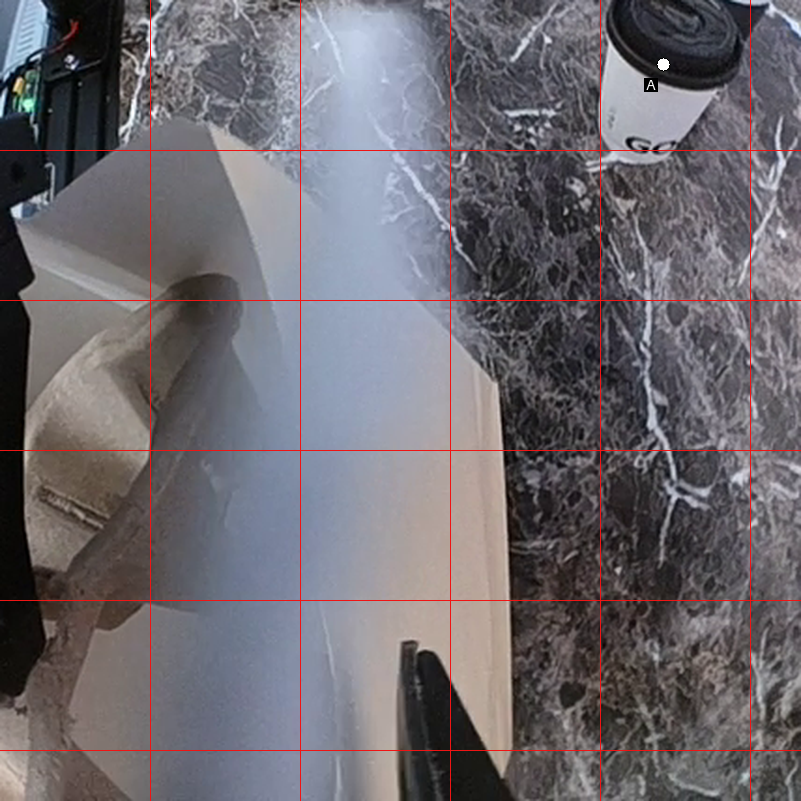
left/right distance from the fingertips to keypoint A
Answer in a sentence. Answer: I'd say 171 millimetres right.
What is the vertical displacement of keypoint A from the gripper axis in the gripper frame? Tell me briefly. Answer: 100 millimetres up relative to the gripper axis.
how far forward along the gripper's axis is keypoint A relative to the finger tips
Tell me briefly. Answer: Roughly 296 millimetres.
